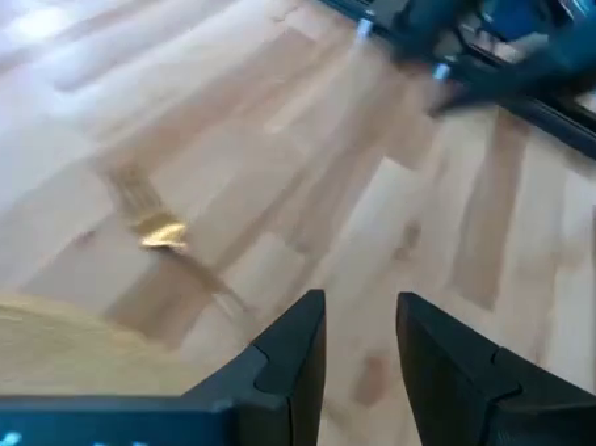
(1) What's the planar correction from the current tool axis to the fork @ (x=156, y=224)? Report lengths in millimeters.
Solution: Left by 127 mm / down by 32 mm.
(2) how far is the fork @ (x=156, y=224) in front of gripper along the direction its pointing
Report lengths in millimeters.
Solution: Approx. 174 mm.
